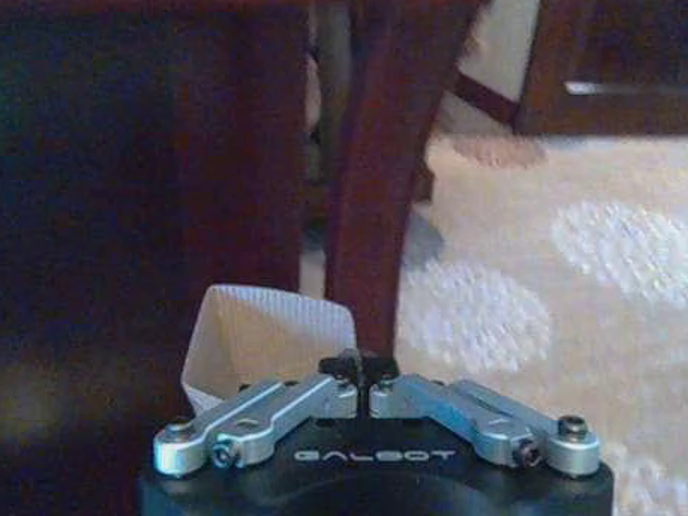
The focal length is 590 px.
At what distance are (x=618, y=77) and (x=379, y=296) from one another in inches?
68.16

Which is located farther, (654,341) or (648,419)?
(654,341)

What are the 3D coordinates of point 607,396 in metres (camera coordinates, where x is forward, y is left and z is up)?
(1.002, -0.442, -0.232)

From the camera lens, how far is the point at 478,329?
3.681ft

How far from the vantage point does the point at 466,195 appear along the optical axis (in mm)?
1574

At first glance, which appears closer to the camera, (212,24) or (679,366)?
(212,24)

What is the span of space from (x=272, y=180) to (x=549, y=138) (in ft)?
4.64

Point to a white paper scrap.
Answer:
(266, 338)

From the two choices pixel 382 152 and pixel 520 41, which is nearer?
pixel 382 152

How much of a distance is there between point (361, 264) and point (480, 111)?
5.893 feet

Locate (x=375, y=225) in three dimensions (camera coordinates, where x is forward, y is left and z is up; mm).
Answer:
(489, -26, 27)

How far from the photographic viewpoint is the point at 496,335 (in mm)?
1109

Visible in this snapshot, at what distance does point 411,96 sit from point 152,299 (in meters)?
0.45

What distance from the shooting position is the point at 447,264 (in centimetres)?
129.6

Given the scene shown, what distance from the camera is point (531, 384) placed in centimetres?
101.1

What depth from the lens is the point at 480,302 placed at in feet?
3.90

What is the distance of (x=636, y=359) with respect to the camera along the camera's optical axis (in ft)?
3.55

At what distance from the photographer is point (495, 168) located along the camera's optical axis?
172.7cm
